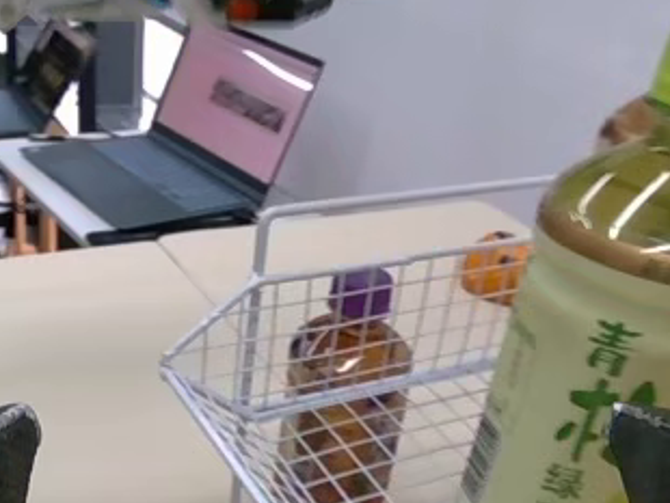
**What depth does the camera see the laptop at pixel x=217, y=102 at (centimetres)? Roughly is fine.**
126 cm.

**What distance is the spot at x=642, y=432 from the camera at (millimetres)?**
99 mm.

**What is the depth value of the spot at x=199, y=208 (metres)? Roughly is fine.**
1.14 m.

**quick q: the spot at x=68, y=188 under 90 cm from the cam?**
No.

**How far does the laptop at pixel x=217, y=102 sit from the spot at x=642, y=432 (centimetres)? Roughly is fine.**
121 cm.

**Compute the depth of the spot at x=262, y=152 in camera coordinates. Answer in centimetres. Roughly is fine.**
120 cm.

